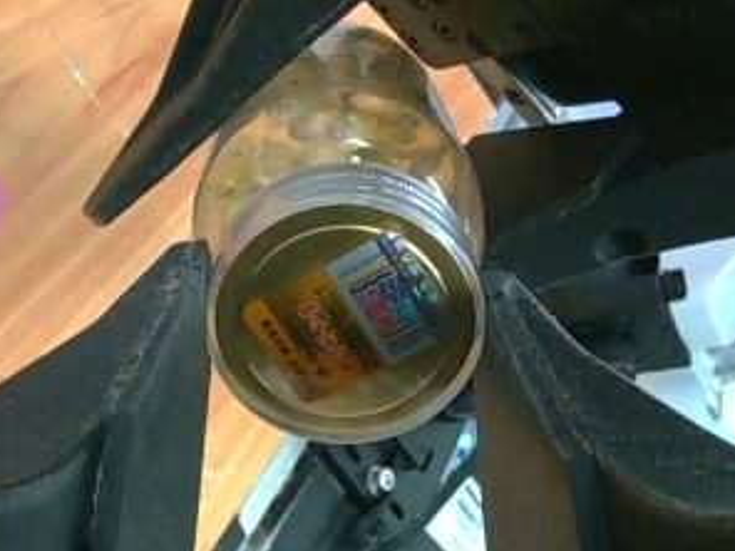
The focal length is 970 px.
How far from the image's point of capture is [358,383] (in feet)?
0.457

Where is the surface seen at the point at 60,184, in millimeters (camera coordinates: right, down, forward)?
(-121, -36, 379)

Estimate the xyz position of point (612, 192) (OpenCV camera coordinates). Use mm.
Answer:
(43, -15, 171)

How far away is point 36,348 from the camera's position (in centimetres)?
35.2

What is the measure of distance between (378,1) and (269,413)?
5.41 inches

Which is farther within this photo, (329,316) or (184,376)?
(329,316)

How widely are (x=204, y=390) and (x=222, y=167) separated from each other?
0.075 metres

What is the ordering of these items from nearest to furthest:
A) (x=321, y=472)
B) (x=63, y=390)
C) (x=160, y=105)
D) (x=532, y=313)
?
(x=63, y=390)
(x=532, y=313)
(x=160, y=105)
(x=321, y=472)

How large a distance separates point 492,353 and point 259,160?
56 mm

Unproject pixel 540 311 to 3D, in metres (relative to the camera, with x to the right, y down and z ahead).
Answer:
(0.023, 0.005, 0.130)

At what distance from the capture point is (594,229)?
17.8 centimetres

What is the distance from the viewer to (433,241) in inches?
5.19

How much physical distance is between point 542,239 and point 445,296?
0.052m

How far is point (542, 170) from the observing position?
19.3 centimetres

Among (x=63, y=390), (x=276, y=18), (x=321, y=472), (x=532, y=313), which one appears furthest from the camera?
(x=321, y=472)

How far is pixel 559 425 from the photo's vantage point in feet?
0.293

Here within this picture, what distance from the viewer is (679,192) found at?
6.53 inches

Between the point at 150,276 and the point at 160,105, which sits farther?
the point at 160,105

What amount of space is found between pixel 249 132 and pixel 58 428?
9.2cm

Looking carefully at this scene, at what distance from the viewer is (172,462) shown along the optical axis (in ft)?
0.247

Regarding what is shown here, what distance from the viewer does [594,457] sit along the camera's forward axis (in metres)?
0.081

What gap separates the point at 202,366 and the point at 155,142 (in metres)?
0.086

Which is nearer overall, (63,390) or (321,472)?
(63,390)
